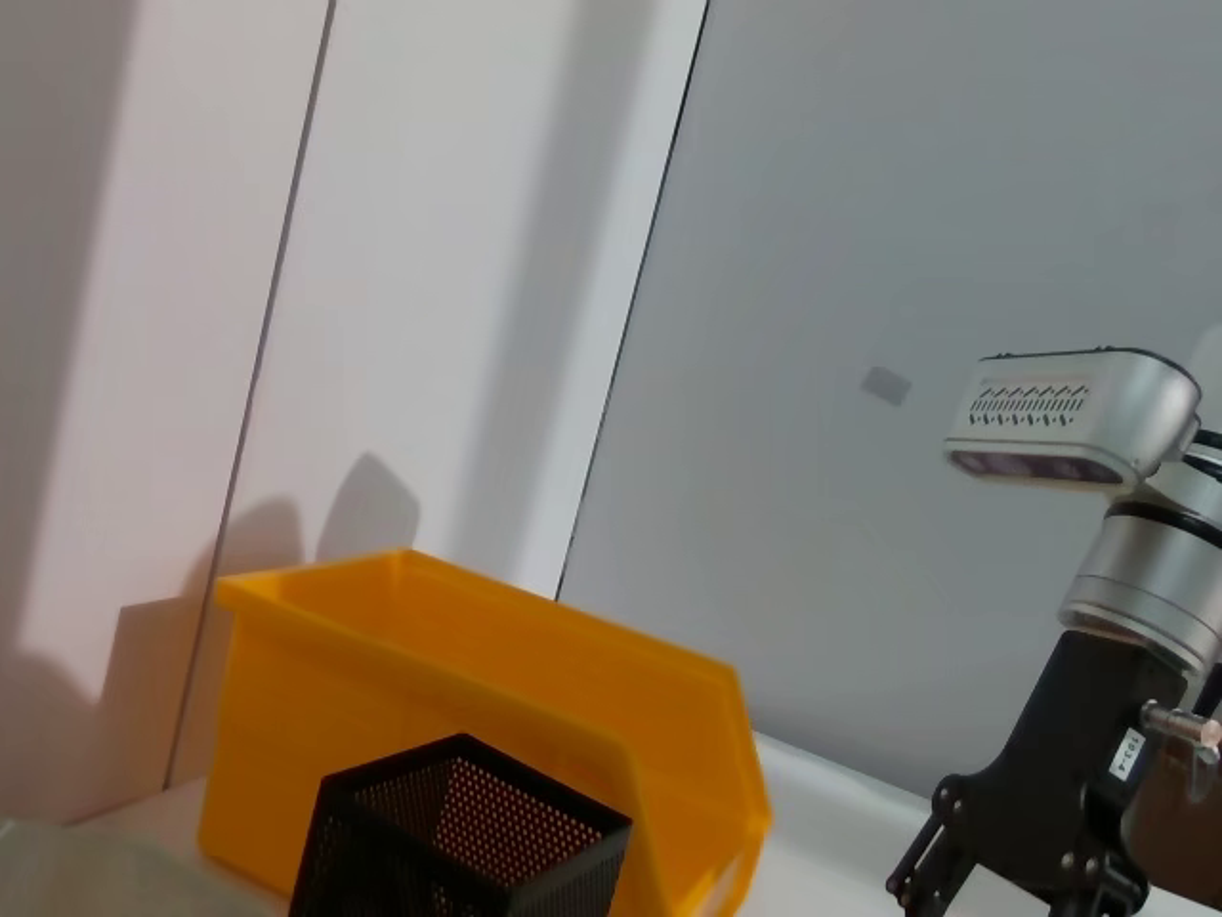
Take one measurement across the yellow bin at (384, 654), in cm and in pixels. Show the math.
True span ≈ 23.0 cm
Edges: (220, 713), (755, 750)
Apparent span = √((755 − 220)² + (750 − 713)²) = 536 px
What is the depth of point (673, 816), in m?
0.52
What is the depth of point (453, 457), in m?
0.68
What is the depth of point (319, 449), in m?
0.56
